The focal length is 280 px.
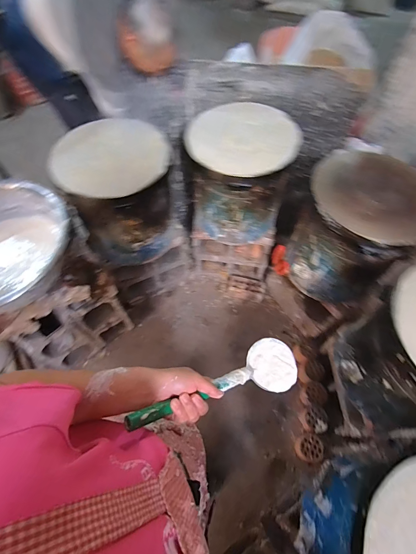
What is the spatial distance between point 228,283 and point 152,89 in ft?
2.758

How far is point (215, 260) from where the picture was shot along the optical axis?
4.337 feet

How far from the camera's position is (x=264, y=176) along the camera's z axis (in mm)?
845

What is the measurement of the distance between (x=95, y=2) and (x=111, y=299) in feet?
2.975

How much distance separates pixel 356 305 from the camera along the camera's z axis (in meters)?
0.962

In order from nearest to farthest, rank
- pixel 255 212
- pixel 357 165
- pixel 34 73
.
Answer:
pixel 357 165 < pixel 255 212 < pixel 34 73

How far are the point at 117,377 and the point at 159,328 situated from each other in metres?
0.977

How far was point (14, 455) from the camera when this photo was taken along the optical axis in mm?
159

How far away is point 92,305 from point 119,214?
0.343 meters

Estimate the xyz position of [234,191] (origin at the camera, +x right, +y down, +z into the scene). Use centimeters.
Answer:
(8.3, -27.0, 89.2)

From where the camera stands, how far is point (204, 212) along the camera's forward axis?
3.464 feet

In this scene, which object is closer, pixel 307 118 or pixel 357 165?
pixel 357 165

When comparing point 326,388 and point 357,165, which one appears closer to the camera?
point 357,165

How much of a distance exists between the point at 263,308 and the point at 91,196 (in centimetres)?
89.1

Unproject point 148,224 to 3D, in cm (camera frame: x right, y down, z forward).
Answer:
(-19.3, -17.0, 91.6)

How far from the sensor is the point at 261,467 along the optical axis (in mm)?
1033

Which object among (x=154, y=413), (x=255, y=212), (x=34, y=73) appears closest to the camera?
(x=154, y=413)

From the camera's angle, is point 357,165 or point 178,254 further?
point 178,254

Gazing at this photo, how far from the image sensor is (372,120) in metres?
1.052

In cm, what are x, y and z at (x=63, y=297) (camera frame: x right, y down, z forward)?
(-42.7, 6.0, 83.7)

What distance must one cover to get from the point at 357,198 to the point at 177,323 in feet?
2.982

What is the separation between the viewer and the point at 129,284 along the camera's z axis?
125.9 centimetres

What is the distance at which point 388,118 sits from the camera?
100.5 centimetres
